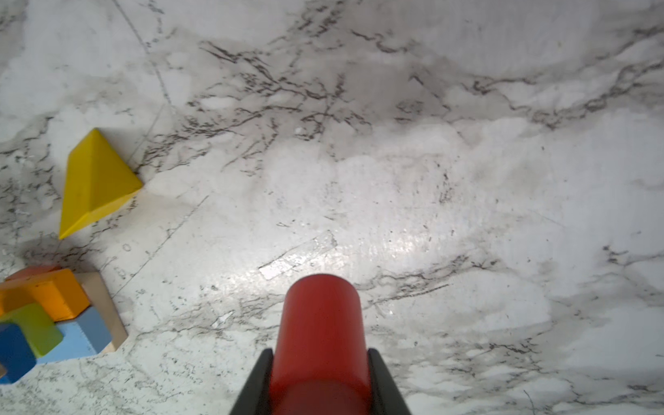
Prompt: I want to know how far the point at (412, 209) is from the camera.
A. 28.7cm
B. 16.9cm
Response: B

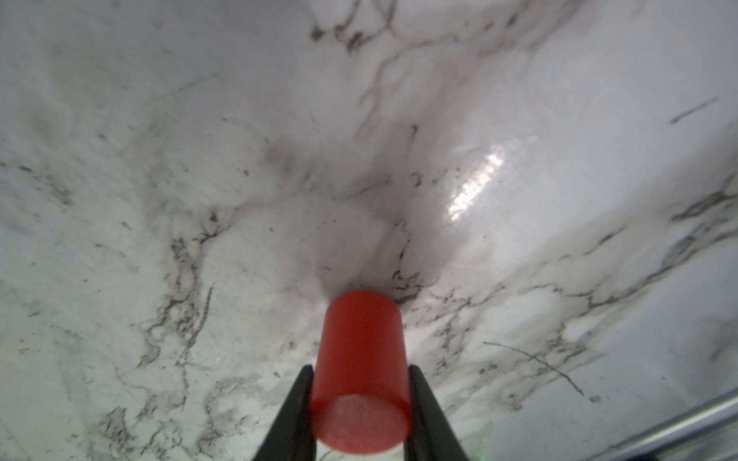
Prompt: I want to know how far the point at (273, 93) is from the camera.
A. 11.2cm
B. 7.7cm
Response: B

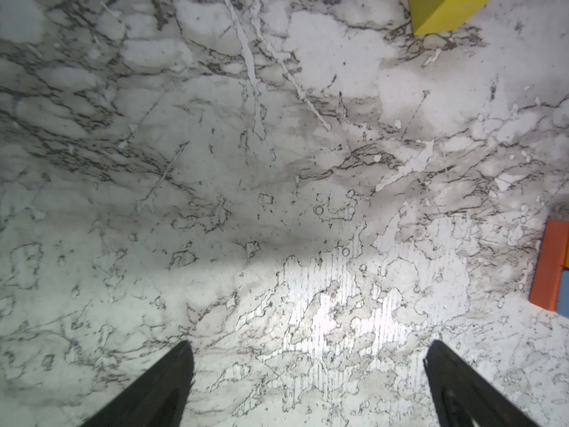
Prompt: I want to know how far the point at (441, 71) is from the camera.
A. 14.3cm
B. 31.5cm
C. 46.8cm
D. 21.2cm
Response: A

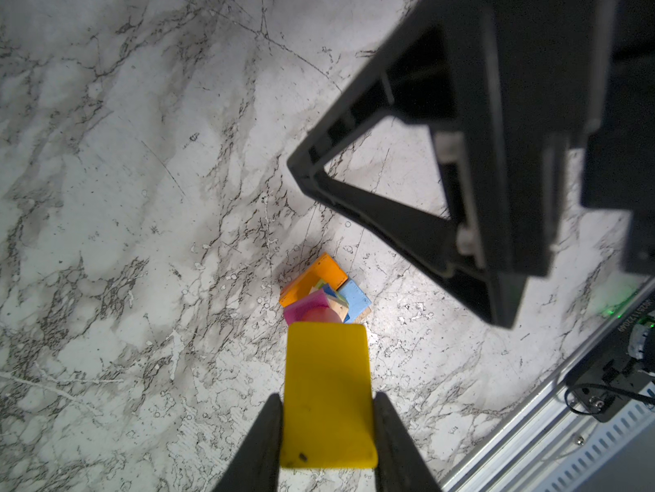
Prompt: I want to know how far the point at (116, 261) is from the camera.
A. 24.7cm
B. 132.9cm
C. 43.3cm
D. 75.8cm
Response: A

